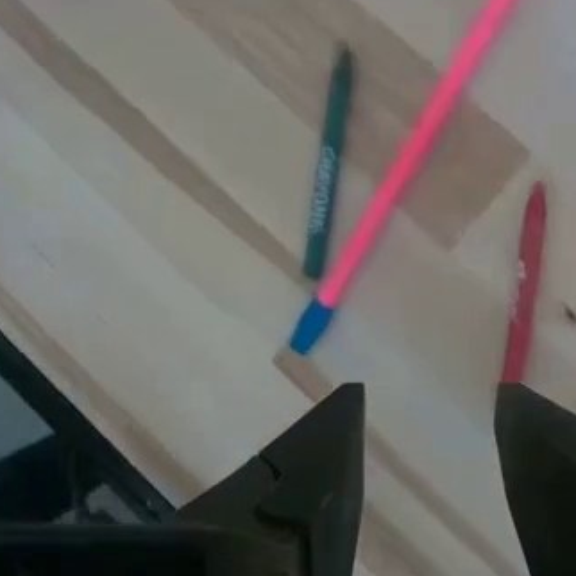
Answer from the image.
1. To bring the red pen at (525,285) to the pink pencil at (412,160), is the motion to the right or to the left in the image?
left
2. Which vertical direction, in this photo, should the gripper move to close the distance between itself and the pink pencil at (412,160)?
up
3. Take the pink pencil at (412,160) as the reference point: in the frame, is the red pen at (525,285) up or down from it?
down
